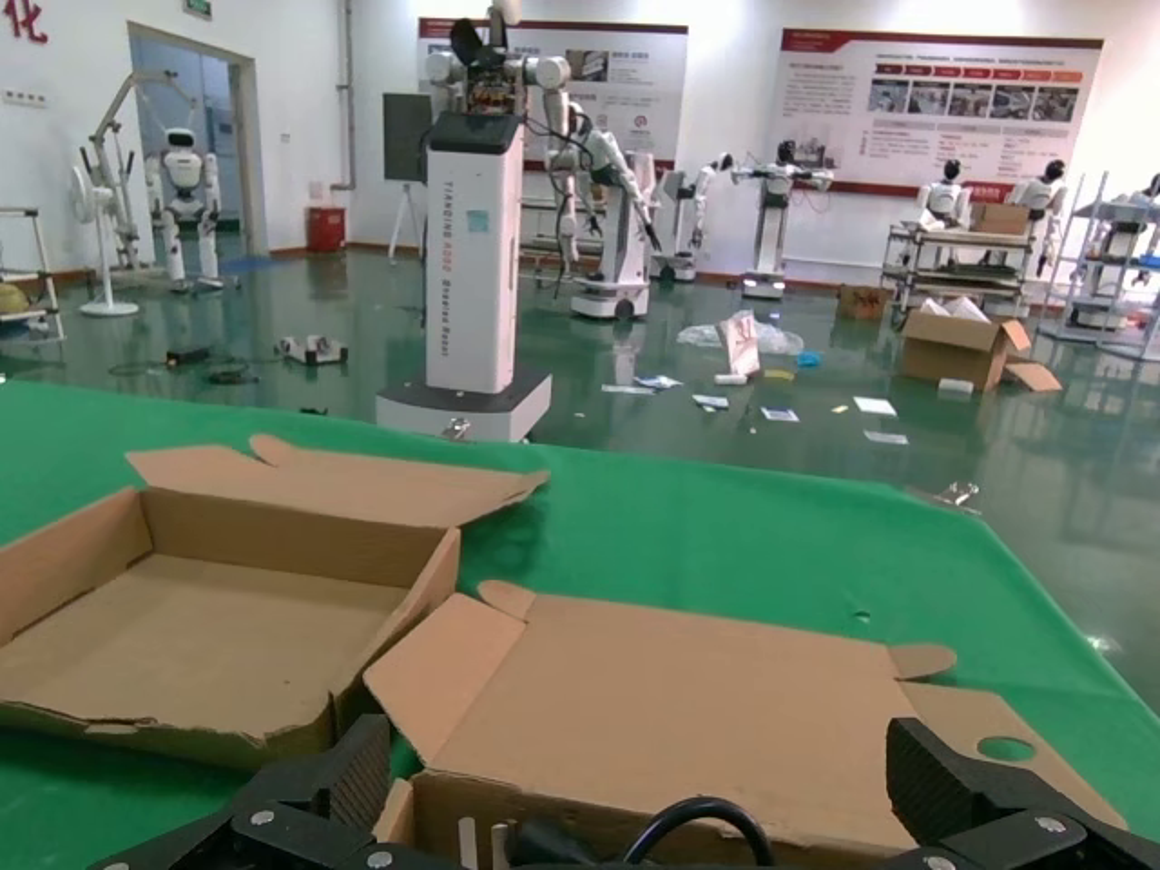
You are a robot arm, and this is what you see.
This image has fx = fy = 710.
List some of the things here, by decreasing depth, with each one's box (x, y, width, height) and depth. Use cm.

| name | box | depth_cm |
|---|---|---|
| white humanoid robot | [651, 152, 83, 131] | 714.8 |
| red box | [306, 207, 40, 45] | 699.6 |
| red and white poster | [417, 18, 272, 151] | 682.2 |
| white mobile robot | [732, 140, 102, 159] | 675.9 |
| red and white poster | [772, 29, 330, 172] | 652.8 |
| white humanoid robot | [901, 160, 71, 105] | 636.4 |
| metal cart | [883, 223, 152, 92] | 622.3 |
| white humanoid robot | [1006, 160, 62, 117] | 610.3 |
| metal cart | [1037, 172, 123, 189] | 598.6 |
| white humanoid robot | [547, 103, 113, 218] | 584.8 |
| white humanoid robot | [145, 129, 78, 163] | 558.7 |
| clear plastic bag | [676, 321, 129, 36] | 498.2 |
| white standing fan | [71, 167, 69, 150] | 497.6 |
| open cardboard box | [901, 310, 159, 82] | 464.2 |
| metal cart | [0, 207, 65, 137] | 425.3 |
| white mobile robot | [276, 335, 72, 33] | 405.9 |
| white humanoid robot | [377, 0, 194, 440] | 269.5 |
| open cardboard box | [0, 435, 546, 332] | 47.0 |
| open cardboard box | [364, 582, 758, 284] | 35.0 |

